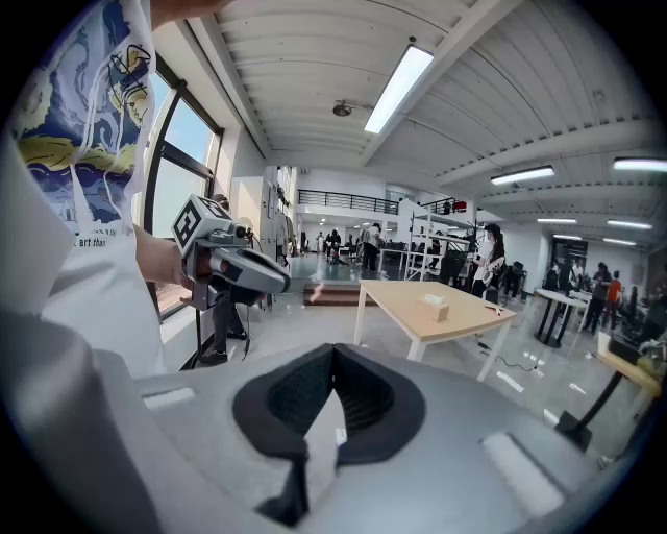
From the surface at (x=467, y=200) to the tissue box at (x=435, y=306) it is 4.45 m.
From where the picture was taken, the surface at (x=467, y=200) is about 3.31 m away.
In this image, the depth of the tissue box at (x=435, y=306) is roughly 0.74 m.
